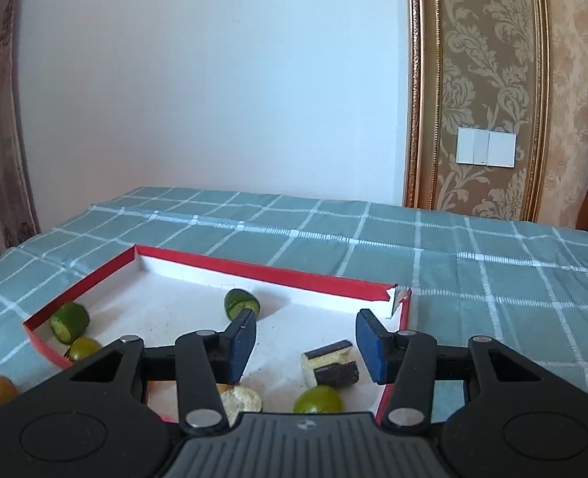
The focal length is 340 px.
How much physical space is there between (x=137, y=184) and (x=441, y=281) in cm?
85.4

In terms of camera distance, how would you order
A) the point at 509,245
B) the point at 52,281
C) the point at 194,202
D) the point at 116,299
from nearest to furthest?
the point at 116,299
the point at 52,281
the point at 509,245
the point at 194,202

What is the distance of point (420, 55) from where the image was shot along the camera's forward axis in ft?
2.15

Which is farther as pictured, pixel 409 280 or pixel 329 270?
pixel 329 270

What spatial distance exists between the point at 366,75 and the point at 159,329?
2.437 ft

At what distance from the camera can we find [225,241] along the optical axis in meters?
0.48

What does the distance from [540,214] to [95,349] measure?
108.6cm

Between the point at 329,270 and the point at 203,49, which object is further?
the point at 203,49

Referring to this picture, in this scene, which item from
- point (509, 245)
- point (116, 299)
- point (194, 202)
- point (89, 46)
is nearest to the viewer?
point (116, 299)

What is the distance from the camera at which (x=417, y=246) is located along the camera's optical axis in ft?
1.50

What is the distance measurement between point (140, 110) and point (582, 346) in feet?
3.39

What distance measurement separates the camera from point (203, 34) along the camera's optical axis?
75.2 centimetres

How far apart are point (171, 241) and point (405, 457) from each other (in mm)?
485

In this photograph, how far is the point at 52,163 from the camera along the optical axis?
0.90 metres

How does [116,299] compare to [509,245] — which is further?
[509,245]

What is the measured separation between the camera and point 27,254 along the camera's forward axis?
1.452 ft

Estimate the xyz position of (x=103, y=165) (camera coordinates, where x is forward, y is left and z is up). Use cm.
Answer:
(90.1, 57.0, 21.5)

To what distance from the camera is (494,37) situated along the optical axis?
24.47 inches

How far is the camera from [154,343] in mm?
280

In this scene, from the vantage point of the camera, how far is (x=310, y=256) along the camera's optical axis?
43.9 centimetres

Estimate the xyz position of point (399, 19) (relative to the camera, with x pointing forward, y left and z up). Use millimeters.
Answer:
(704, -258, 548)

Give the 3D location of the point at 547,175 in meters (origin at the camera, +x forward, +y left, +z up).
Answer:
(0.786, -0.728, 0.183)

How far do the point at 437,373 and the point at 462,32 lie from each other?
0.83 metres
